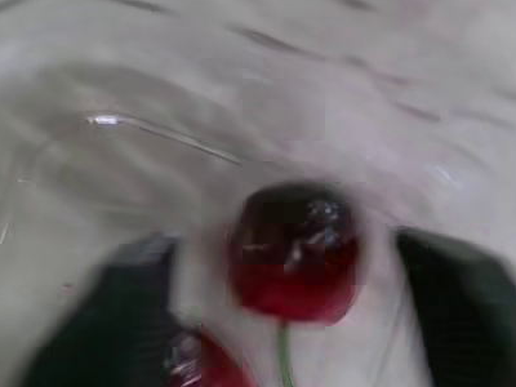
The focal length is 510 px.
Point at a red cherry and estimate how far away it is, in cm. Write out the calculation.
Pixel: (296, 248)
Edge pixels: (287, 320), (301, 182)
Apparent span = √((301 − 287)² + (320 − 182)²) = 139 px
True span ≈ 3.2 cm
Distance = focal length × true span ÷ apparent span = 510 × 3.2 ÷ 139 = 11.7 cm
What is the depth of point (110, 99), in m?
0.10
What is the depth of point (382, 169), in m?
0.12
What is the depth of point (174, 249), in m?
0.11
